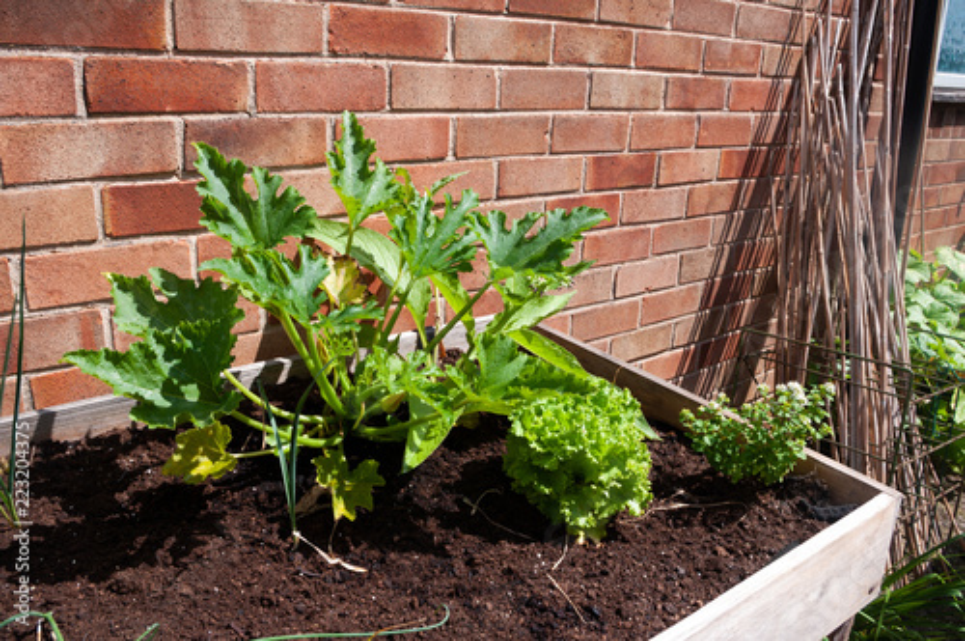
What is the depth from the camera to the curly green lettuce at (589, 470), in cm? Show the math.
Edges: (594, 379), (594, 542)
True size across the line of sight ≈ 27.4 cm
Apparent size = 542 - 379 = 163 px
Focal length ≈ 740 px
Distance = focal length × true size / apparent size = 740 × 27.4 / 163 = 124.4 cm
